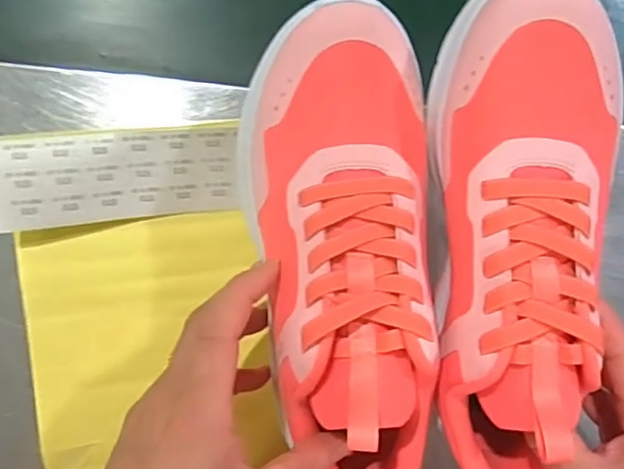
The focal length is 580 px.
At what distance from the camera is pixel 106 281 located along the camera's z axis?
0.36 m

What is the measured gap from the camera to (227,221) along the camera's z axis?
36.4 centimetres

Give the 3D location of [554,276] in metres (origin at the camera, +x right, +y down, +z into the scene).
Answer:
(0.103, 0.018, 0.235)

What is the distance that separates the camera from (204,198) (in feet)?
1.18

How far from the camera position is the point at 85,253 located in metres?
0.36

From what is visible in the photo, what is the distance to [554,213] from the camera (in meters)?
0.24

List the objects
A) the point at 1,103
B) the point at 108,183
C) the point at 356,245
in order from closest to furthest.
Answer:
the point at 356,245 < the point at 108,183 < the point at 1,103

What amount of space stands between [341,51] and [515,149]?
9.3cm

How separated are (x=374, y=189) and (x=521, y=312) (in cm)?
8.5

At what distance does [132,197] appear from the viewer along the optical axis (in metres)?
0.35

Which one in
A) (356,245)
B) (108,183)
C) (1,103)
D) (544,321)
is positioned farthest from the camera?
(1,103)

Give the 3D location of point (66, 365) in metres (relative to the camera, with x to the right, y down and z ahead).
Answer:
(-0.137, 0.075, 0.360)

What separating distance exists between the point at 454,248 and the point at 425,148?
0.05 m

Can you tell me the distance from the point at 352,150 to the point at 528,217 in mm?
86

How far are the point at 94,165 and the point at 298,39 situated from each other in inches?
5.54

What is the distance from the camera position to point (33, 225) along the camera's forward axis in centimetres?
35.0

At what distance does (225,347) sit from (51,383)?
16.3cm

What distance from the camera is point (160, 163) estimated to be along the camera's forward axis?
1.151 feet

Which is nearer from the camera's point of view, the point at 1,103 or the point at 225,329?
the point at 225,329

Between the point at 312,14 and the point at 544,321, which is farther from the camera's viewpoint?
the point at 312,14

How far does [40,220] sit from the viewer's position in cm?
35.0

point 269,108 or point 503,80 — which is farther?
point 269,108

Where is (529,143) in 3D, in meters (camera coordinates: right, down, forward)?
(0.093, -0.039, 0.238)
